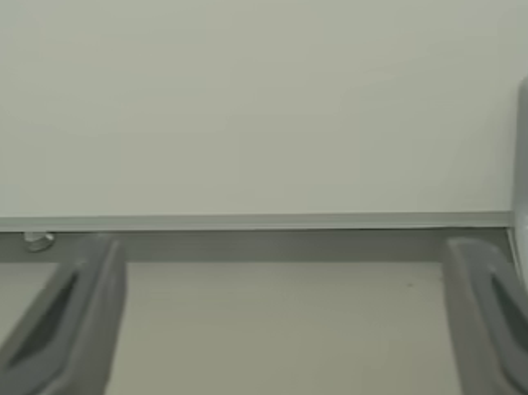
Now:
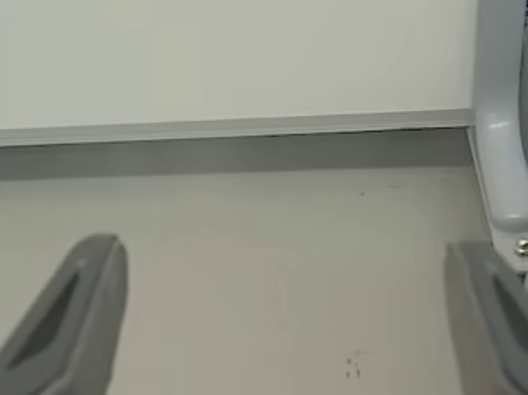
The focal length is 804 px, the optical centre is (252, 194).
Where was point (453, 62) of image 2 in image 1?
[494, 170]
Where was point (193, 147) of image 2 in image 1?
[256, 237]
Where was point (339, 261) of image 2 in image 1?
[390, 345]
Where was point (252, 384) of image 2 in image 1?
out of view
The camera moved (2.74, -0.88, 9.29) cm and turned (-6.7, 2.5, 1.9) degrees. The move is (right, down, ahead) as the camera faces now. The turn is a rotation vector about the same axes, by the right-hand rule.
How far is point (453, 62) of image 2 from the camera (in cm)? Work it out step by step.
Match in image 1: (494, 170)
Lens distortion: small
Corrected for the turn = (494, 170) rotated by (6.7, -2.5, -1.9) degrees = (456, 69)
Parallax in y = 69 - 62 = 7 px, too small to triangulate
Depth by eye: about 73.7 cm
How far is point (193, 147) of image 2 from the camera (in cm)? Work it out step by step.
Match in image 1: (256, 237)
Lens distortion: small
Corrected for the turn = (256, 237) rotated by (6.7, -2.5, -1.9) degrees = (221, 143)
Parallax in x = 221 - 193 = 28 px
Pixels from centre = 221 - 252 = -31 px
Depth = (focal length * move right - pixels from centre * move ahead) / parallax = (804 * 2.74 - (-31) * 9.29) / 28 = (2202.96 - (-287.99)) / 28 = 2490.95 / 28 = 89.0 cm
